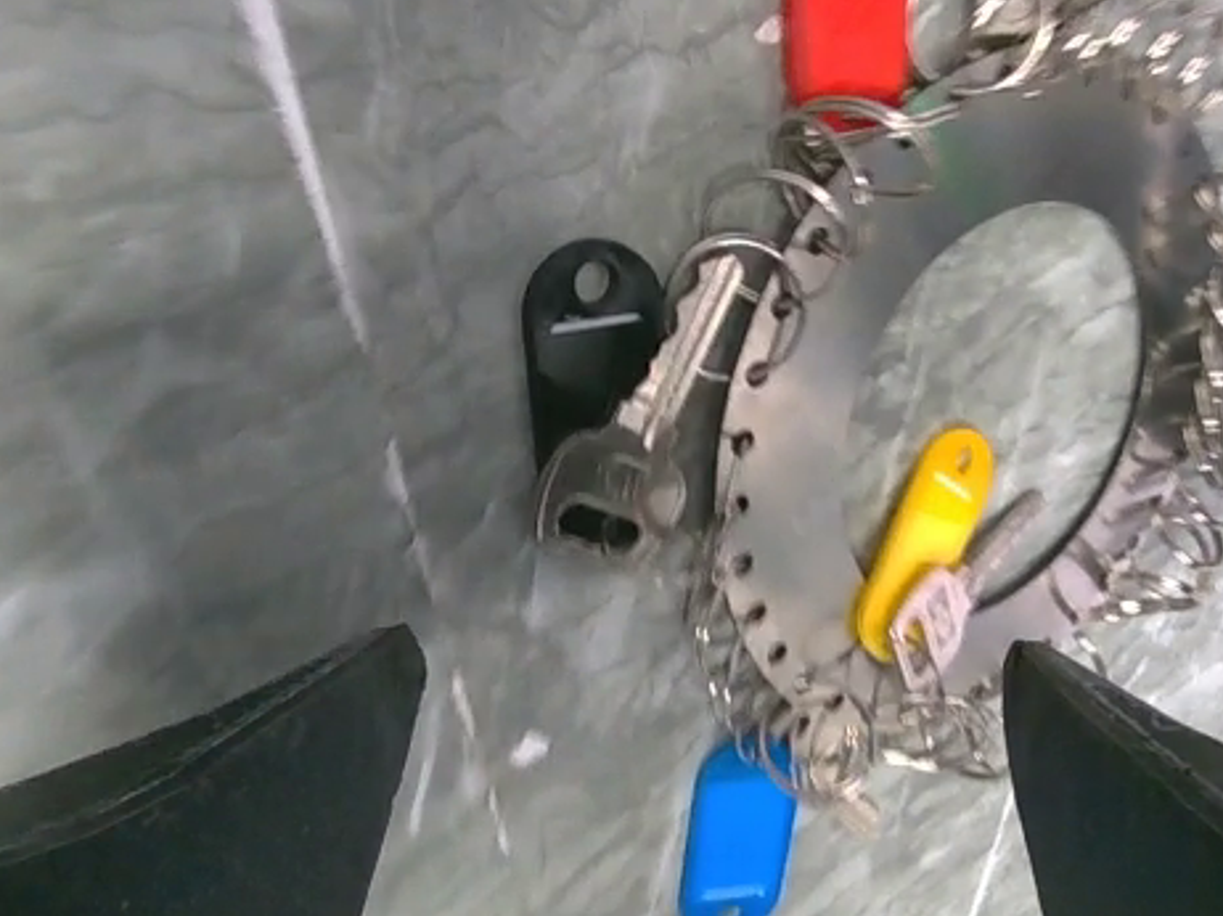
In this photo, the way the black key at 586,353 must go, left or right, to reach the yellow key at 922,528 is right.
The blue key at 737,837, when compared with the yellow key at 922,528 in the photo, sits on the left.
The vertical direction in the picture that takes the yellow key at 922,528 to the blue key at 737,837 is down.
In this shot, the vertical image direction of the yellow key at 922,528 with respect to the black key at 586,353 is down.
